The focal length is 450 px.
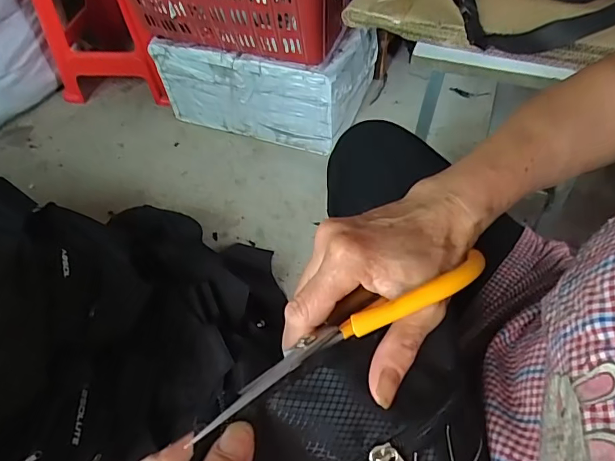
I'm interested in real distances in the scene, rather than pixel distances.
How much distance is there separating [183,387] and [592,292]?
2.101 feet

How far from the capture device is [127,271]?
2.563ft

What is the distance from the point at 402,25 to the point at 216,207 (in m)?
0.619

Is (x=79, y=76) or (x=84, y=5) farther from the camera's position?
(x=84, y=5)

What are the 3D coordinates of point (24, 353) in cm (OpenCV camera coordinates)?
(-43.5, 18.8, 69.8)

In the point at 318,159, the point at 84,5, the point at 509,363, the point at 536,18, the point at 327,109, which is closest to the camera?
the point at 509,363

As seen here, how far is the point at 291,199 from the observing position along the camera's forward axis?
104.7 cm

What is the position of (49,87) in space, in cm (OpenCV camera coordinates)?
(-70.6, -39.1, 124.2)

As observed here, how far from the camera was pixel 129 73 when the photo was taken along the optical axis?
1.175 meters

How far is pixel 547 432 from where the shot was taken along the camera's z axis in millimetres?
224

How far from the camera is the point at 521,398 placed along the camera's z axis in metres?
0.268

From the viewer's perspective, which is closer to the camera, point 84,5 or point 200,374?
point 200,374

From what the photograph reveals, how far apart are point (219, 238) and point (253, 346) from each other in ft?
1.025

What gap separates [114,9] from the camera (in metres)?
1.230

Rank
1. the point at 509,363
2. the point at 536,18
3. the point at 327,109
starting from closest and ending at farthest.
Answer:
1. the point at 509,363
2. the point at 536,18
3. the point at 327,109

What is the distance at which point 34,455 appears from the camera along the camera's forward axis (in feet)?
2.128

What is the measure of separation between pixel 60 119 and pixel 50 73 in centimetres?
13.1

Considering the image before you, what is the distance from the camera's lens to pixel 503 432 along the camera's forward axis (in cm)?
25.3

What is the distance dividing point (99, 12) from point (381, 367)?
1.434 m

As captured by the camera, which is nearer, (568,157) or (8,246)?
(568,157)

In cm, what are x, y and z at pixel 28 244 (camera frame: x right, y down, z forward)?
(-47.1, 2.4, 76.6)

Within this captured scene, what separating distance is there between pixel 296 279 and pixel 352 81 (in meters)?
0.497

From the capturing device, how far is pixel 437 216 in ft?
0.888
